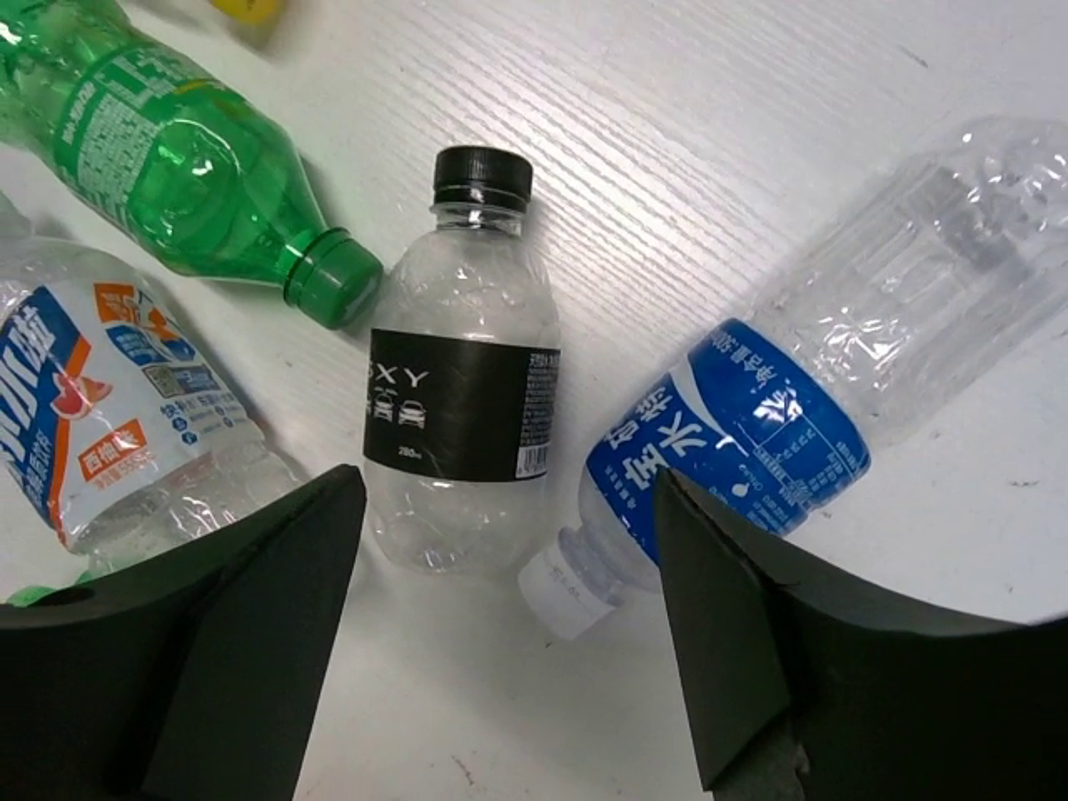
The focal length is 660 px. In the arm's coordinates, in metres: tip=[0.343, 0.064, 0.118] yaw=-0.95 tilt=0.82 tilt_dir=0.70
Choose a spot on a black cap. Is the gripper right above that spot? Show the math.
Black cap: at (488, 176)
Spot straight below the gripper: (529, 451)
Error right in the image ≈ -0.014 m
Error up in the image ≈ 0.085 m
Image right, in the arm's axes = (cos(yaw), sin(yaw)) = (cos(-0.95), sin(-0.95)) = (0.582, -0.813)
Image up, in the arm's axes = (-sin(yaw), cos(yaw)) = (0.813, 0.582)
Move = error right × image right + error up × image up = -0.014 × (0.582, -0.813) + 0.085 × (0.813, 0.582) = (0.061, 0.061) m
Target = tip + move = (0.343, 0.064) + (0.061, 0.061) = (0.404, 0.125) m
Distance to move = √(0.061² + 0.061²) = 0.086 m
Lined up (within 0.02 m)? 0.086 ≥ 0.02, so no
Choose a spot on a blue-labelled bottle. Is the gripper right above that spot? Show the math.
Blue-labelled bottle: at (940, 271)
Spot straight below the gripper: (529, 451)
Error right in the image ≈ 0.144 m
Error up in the image ≈ 0.062 m
Image right, in the arm's axes = (cos(yaw), sin(yaw)) = (cos(-0.95), sin(-0.95)) = (0.582, -0.813)
Image up, in the arm's axes = (-sin(yaw), cos(yaw)) = (0.813, 0.582)
Move = error right × image right + error up × image up = 0.144 × (0.582, -0.813) + 0.062 × (0.813, 0.582) = (0.134, -0.081) m
Target = tip + move = (0.343, 0.064) + (0.134, -0.081) = (0.477, -0.017) m
Distance to move = √(0.134² + (-0.081)²) = 0.157 m
Lined up (within 0.02 m)? 0.157 ≥ 0.02, so no
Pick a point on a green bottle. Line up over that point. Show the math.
Green bottle: at (154, 142)
Spot straight below the gripper: (529, 451)
Error right in the image ≈ -0.114 m
Error up in the image ≈ 0.094 m
Image right, in the arm's axes = (cos(yaw), sin(yaw)) = (cos(-0.95), sin(-0.95)) = (0.582, -0.813)
Image up, in the arm's axes = (-sin(yaw), cos(yaw)) = (0.813, 0.582)
Move = error right × image right + error up × image up = -0.114 × (0.582, -0.813) + 0.094 × (0.813, 0.582) = (0.010, 0.147) m
Target = tip + move = (0.343, 0.064) + (0.010, 0.147) = (0.353, 0.211) m
Distance to move = √(0.010² + 0.147²) = 0.147 m
Lined up to begin with (within 0.02 m)? 0.147 ≥ 0.02, so no
